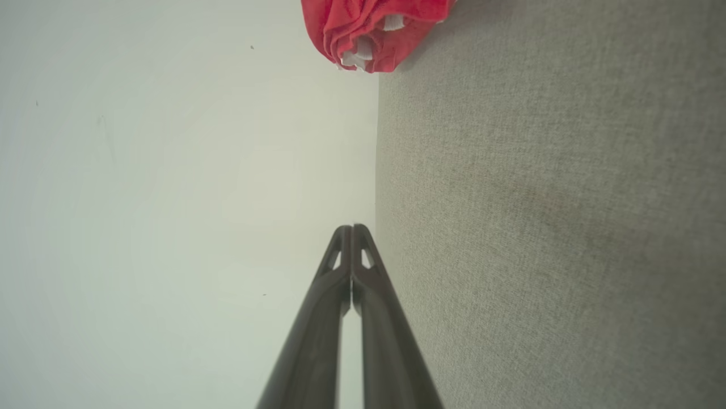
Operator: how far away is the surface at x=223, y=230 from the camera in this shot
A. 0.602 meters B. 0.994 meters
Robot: A. 0.602 meters
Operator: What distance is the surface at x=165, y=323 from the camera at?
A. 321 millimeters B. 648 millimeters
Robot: B. 648 millimeters
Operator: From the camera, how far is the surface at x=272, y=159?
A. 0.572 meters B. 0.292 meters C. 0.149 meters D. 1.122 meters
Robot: A. 0.572 meters
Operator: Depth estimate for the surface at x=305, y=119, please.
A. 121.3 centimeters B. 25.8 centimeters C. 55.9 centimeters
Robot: C. 55.9 centimeters
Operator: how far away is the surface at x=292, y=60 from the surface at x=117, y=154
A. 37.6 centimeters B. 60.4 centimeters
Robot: A. 37.6 centimeters
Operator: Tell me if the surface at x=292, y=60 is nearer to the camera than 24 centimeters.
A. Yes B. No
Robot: B. No
